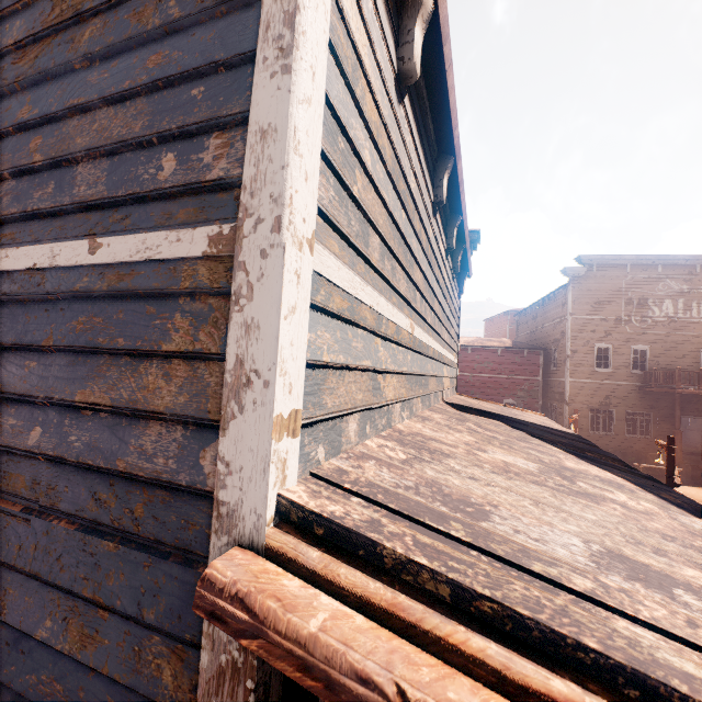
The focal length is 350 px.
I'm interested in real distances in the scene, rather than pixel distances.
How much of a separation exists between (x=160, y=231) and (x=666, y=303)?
2840cm

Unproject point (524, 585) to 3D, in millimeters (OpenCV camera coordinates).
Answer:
(467, 629, 943)

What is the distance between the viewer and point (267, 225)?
1.06 m

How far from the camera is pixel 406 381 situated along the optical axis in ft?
9.55

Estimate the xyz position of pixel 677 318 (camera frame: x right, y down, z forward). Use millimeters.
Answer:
(19698, -1953, 21188)

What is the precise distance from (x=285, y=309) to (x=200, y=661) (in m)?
1.09

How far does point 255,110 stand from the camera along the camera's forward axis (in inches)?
43.6

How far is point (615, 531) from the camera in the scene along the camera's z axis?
156cm

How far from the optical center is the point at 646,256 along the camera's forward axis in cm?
2145

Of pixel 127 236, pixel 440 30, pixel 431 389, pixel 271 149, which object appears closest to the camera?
pixel 271 149

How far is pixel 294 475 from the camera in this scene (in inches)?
44.6

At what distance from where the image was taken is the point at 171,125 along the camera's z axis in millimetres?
1254

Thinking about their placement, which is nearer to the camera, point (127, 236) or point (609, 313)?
point (127, 236)

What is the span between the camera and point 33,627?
4.30 feet

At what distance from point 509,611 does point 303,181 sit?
1.29 m

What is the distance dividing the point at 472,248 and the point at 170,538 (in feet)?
28.8

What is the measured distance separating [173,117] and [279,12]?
493 millimetres

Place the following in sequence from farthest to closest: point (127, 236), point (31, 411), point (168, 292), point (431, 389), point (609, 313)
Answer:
point (609, 313), point (431, 389), point (31, 411), point (127, 236), point (168, 292)

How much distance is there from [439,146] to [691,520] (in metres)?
3.83

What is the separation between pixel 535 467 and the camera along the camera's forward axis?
2.47m

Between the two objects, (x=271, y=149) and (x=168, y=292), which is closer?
(x=271, y=149)

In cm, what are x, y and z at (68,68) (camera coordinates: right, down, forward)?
(-121, -121, 151)

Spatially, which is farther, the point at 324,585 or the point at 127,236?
the point at 127,236
